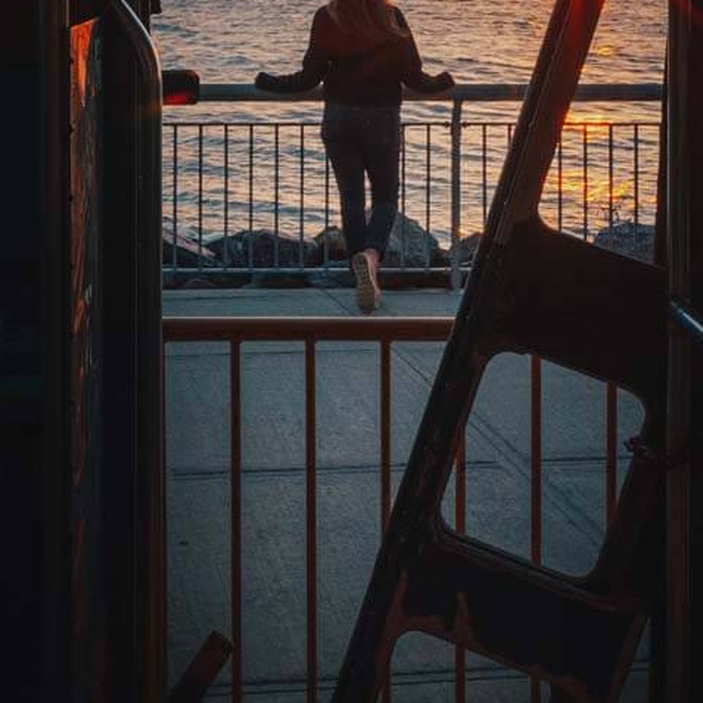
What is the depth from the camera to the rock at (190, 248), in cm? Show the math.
Edge pixels: (161, 254), (213, 254)
True size across the view ≈ 33.1 cm
Size in the image = 213 - 161 = 52 px
Focal length ≈ 1750 px
Distance from the camera = focal length × true size / size in the image = 1750 × 33.1 / 52 = 1113.9 cm
